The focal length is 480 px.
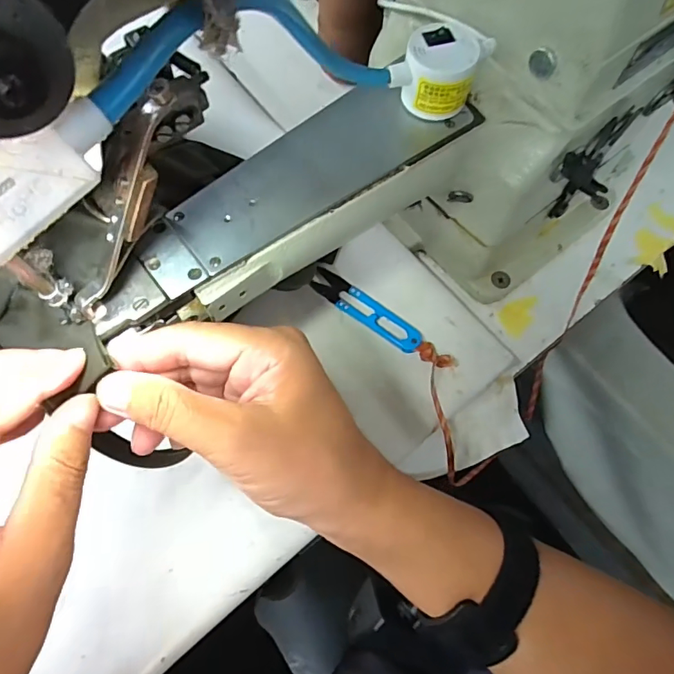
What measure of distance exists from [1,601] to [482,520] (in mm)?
200

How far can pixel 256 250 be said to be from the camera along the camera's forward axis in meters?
0.24

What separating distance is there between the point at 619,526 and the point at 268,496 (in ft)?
2.41

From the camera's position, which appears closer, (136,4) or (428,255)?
(136,4)

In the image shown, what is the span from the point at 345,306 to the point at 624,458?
481mm

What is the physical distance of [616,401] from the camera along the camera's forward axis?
1.880 feet

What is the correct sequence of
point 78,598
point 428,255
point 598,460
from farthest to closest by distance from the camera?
1. point 598,460
2. point 428,255
3. point 78,598

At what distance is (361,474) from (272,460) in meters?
0.04

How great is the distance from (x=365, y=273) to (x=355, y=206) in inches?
4.96

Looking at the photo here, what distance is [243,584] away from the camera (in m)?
0.30

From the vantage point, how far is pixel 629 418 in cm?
57.0

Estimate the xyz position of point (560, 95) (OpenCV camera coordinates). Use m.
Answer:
(0.117, -0.126, 0.252)

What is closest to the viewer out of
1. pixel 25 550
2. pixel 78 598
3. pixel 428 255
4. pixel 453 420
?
pixel 25 550

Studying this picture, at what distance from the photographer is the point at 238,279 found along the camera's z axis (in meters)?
0.24

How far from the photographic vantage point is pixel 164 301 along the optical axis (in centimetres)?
22.3

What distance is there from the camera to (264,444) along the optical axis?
0.642 feet

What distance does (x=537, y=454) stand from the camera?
945 millimetres

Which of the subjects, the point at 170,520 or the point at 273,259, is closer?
the point at 273,259

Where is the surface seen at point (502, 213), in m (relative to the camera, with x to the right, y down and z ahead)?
(0.107, -0.080, 0.313)

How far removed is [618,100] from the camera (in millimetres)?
267

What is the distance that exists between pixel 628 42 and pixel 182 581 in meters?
0.39

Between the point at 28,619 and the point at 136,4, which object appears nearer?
the point at 136,4

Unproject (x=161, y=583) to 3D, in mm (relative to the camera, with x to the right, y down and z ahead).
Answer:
(-110, 154, 302)
